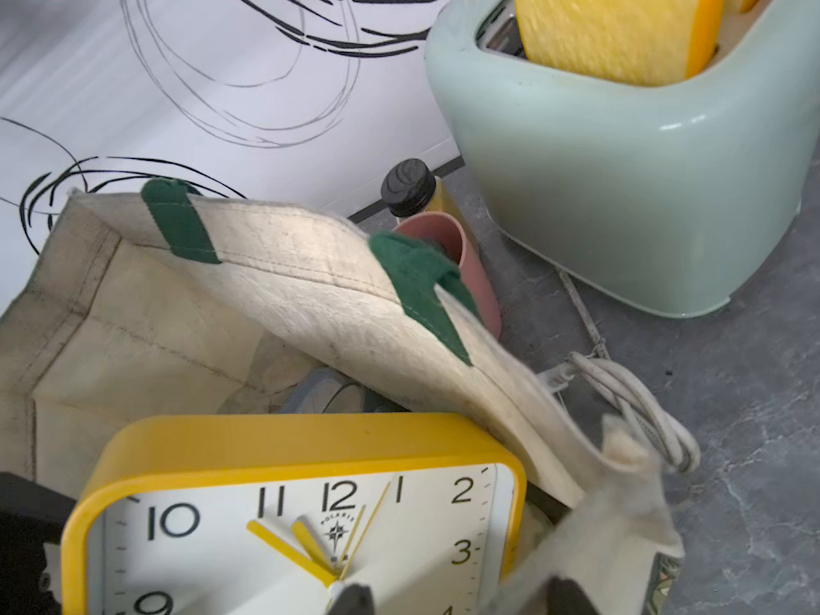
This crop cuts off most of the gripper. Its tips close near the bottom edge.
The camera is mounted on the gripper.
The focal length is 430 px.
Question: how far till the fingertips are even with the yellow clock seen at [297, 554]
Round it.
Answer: 3 centimeters

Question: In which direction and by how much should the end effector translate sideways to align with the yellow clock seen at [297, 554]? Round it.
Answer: Left by 5 centimeters

